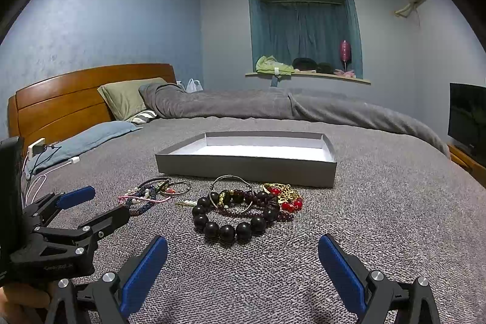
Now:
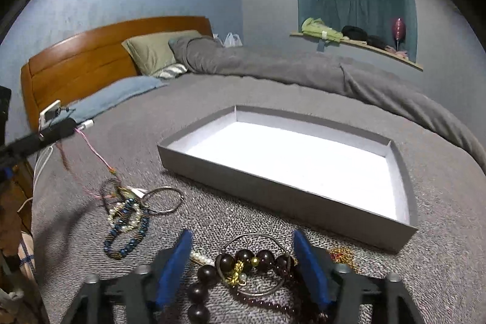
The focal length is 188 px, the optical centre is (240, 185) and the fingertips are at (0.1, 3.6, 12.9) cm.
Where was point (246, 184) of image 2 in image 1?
[220, 165]
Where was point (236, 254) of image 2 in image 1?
[220, 192]
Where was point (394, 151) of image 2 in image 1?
[324, 139]
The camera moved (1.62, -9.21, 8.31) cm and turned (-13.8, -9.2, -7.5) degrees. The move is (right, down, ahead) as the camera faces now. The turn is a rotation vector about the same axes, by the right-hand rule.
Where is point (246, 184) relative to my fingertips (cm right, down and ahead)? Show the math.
In image 1: (220, 165)
Lens distortion: small
With the camera's turn undone = (220, 165) rotated by (13.8, 9.2, 7.5) degrees = (256, 117)
Parallax in y = 117 - 184 = -67 px
Pixels from centre = 117 - 185 = -68 px
Depth = (focal length × move down - pixels from centre × move ahead) / parallax = (188 × (-9.21) - (-68) × 8.31) / (-67) = (-1731.48 - (-565.08)) / (-67) = -1166.4 / (-67) = 17.4 cm
Right of the camera = (x - centre x) × depth / focal length = (246 - 240) × 17.4 / 188 = 0.6 cm
Down from the camera = (y - centre y) × depth / focal length = (184 - 185) × 17.4 / 188 = -0.1 cm
From the fingertips = (right, down, depth) - fingertips = (0.6, -0.1, 17.4) - (0.1, 3.6, 12.9) = (0.5, -3.7, 4.5) cm
Between the fingers? no
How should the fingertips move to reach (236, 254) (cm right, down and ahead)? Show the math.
In image 1: (220, 192)
Lens distortion: small
With the camera's turn undone = (220, 192) rotated by (13.8, 9.2, 7.5) degrees = (252, 146)
Parallax in y = 146 - 254 = -108 px
Pixels from centre = 146 - 185 = -39 px
Depth = (focal length × move down - pixels from centre × move ahead) / parallax = (188 × (-9.21) - (-39) × 8.31) / (-108) = (-1731.48 - (-324.09)) / (-108) = -1407.39 / (-108) = 13.0 cm
Right of the camera ≈ -0.3 cm
Down from the camera ≈ 5.0 cm
From the fingertips = (right, down, depth) - fingertips = (-0.3, 5.0, 13.0) - (0.1, 3.6, 12.9) = (-0.4, 1.4, 0.1) cm
Between the fingers? maybe
